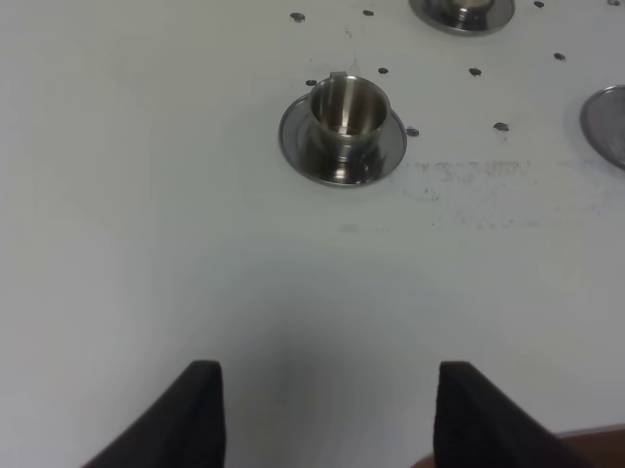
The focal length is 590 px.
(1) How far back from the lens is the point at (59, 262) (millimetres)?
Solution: The point at (59, 262) sits about 343 mm away.
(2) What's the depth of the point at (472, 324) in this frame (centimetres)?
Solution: 34.1 cm from the camera.
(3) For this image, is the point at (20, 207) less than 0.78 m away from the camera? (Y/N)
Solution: Y.
